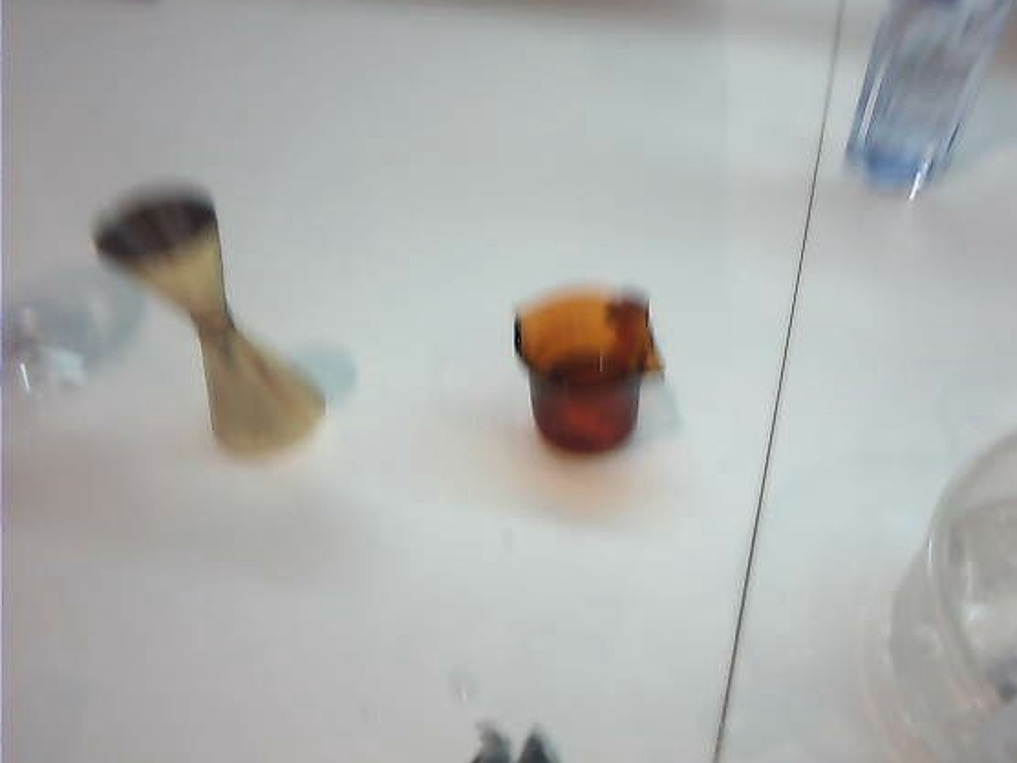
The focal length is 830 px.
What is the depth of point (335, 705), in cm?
32.4
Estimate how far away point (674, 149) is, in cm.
51.9
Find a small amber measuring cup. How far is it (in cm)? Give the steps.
Location: (588, 352)
Edge pixels: (573, 289), (609, 448)
Span in pixels = √((609 - 573)² + (448 - 289)²) = 163 px
Physical span ≈ 7.4 cm
Depth = focal length · physical span / span in pixels = 830 · 7.4 / 163 = 37.7 cm
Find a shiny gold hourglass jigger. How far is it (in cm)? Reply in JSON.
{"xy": [160, 236], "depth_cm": 31.1}
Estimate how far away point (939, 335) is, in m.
0.430
